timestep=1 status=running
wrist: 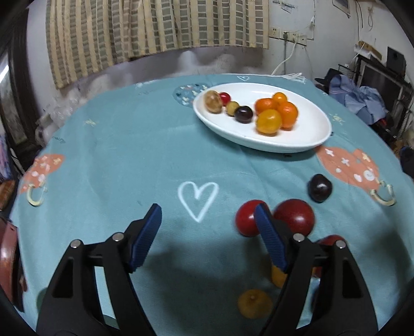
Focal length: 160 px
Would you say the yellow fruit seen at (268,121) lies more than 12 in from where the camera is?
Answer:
no
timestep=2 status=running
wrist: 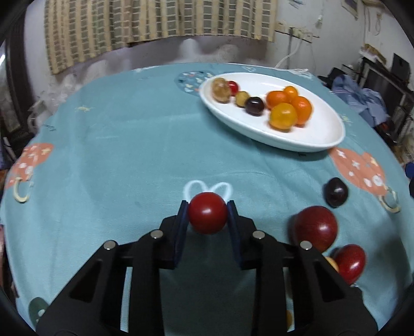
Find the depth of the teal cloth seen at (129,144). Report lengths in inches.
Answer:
The teal cloth seen at (129,144) lies at roughly 7.3 in from the camera.
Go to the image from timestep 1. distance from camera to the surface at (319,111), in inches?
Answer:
From the look of it, the surface at (319,111) is 9.9 in from the camera.
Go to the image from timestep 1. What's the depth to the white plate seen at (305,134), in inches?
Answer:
The z-distance from the camera to the white plate seen at (305,134) is 9.2 in.
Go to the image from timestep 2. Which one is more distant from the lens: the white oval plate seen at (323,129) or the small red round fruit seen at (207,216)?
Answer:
Of the white oval plate seen at (323,129) and the small red round fruit seen at (207,216), the one sitting further away is the white oval plate.
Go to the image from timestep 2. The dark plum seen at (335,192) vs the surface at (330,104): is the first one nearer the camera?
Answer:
yes
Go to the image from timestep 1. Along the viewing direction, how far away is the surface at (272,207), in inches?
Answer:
From where the picture was taken, the surface at (272,207) is about 5.9 in away.
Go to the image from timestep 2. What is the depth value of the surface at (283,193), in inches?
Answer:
From the lens, the surface at (283,193) is about 5.6 in away.
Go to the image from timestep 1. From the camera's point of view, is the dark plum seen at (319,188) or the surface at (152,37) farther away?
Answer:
Comparing the surface at (152,37) with the dark plum seen at (319,188), the object at greater depth is the surface at (152,37).
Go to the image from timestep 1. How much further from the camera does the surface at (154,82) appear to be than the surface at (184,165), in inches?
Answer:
The extra depth of the surface at (154,82) over the surface at (184,165) is 11.2 in.
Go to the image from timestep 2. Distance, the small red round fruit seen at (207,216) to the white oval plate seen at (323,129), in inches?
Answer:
Measured point to point, the small red round fruit seen at (207,216) and the white oval plate seen at (323,129) are 9.8 in apart.
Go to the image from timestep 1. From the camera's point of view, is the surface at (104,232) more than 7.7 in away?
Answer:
no
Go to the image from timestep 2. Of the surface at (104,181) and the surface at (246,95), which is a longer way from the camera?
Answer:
Between the surface at (104,181) and the surface at (246,95), the one lying at greater depth is the surface at (246,95).
